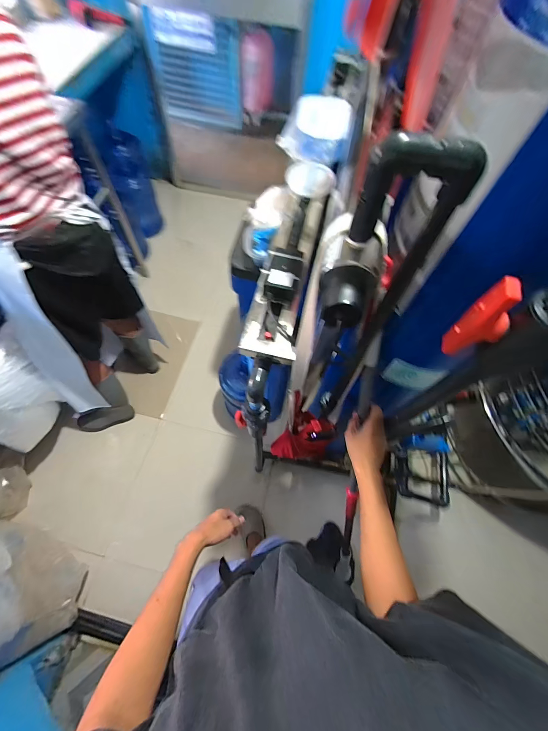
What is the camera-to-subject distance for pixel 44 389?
1102 millimetres

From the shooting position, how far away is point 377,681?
0.215m

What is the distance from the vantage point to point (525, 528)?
133.8cm

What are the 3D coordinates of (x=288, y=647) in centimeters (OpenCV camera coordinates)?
(1.3, 25.4, 26.5)

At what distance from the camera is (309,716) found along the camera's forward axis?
0.203m

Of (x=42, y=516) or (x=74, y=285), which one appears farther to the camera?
(x=42, y=516)

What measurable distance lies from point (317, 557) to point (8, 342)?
141.6 cm

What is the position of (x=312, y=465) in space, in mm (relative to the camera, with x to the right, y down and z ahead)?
(173, 452, 1337)

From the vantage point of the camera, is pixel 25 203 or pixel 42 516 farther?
pixel 42 516

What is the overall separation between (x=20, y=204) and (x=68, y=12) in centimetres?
149.2

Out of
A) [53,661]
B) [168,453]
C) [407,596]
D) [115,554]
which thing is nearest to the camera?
[407,596]

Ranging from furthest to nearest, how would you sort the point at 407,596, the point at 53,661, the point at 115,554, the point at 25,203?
the point at 115,554
the point at 53,661
the point at 25,203
the point at 407,596

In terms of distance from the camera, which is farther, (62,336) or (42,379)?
(42,379)

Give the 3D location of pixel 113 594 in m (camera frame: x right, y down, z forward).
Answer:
(-0.620, 0.883, 1.140)

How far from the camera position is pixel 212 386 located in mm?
1513

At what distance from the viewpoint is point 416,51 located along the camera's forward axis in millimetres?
339

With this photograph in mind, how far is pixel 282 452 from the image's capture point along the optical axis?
0.831 metres

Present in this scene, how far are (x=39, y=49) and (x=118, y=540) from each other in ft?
7.172

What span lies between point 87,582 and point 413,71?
65.60 inches

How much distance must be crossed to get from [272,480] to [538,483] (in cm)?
100.5

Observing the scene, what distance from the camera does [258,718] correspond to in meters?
0.213

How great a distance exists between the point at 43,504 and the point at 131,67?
84.52 inches

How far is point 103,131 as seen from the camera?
1.616 meters
